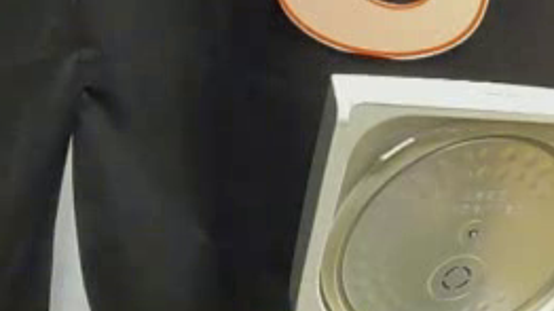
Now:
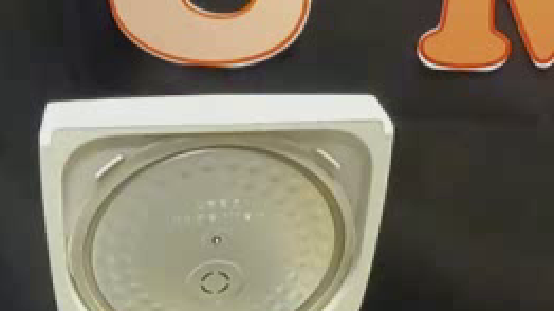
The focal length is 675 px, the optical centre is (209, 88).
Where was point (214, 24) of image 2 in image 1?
[386, 14]
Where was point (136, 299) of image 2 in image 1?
[375, 291]
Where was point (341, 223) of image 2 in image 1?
out of view
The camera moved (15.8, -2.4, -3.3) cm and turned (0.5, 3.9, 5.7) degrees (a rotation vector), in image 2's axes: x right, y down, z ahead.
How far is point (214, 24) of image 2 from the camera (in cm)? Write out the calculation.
Same point in image 1: (386, 14)
Lens distortion: too large to triangulate
Estimated depth ~ 92.6 cm
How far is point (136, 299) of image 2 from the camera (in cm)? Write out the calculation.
Same point in image 1: (375, 291)
Lens distortion: too large to triangulate
Estimated depth ~ 49.0 cm
